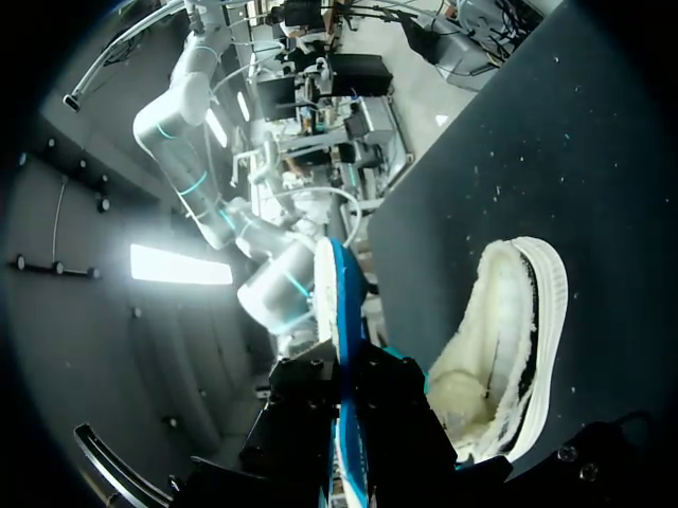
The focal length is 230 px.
How far off is pixel [445, 171] from whoever took this picture? -> about 25.4cm
How far off is pixel [370, 404] from whoever took this picture? -> about 6.6cm
How far off is pixel [491, 215] from whoever took this picture? -> about 19.3cm
